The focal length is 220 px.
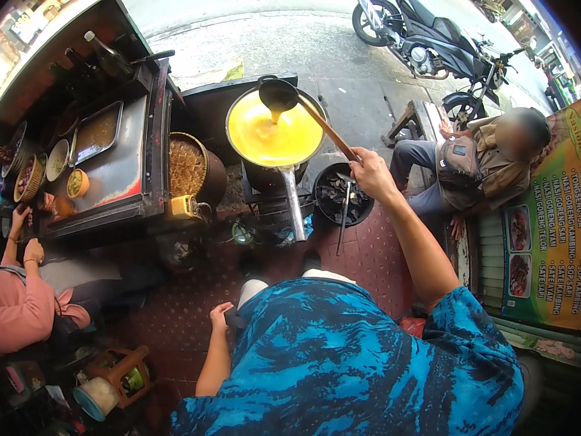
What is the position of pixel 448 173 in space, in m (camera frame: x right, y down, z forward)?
(0.775, -0.221, 0.879)

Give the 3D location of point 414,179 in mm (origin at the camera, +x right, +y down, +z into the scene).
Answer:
(922, -286, 1455)

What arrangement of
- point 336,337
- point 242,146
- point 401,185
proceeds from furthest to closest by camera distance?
point 401,185 → point 242,146 → point 336,337

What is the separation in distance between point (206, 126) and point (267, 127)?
2.001ft

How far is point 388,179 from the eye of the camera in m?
0.378

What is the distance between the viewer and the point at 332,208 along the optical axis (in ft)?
3.430

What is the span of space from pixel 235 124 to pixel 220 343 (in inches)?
26.38

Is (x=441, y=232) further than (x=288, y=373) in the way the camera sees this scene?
Yes

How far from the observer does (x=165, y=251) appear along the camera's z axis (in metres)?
1.061

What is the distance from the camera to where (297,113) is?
2.338 ft

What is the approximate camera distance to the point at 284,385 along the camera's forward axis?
0.624 ft

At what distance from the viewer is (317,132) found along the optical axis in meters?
0.701

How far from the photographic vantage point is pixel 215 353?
18.06 inches

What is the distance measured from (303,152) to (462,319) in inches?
24.25

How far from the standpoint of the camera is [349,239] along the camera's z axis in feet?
4.424

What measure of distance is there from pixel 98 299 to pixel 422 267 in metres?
0.988

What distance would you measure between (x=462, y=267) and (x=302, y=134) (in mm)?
1140

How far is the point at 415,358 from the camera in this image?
0.585 ft

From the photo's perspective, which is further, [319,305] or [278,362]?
[319,305]

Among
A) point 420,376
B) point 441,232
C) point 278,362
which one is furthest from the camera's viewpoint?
point 441,232

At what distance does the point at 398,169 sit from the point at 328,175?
1.625ft

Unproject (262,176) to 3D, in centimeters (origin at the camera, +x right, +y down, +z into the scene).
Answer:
(-12.9, -19.3, 101.1)

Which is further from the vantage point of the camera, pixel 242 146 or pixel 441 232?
pixel 441 232
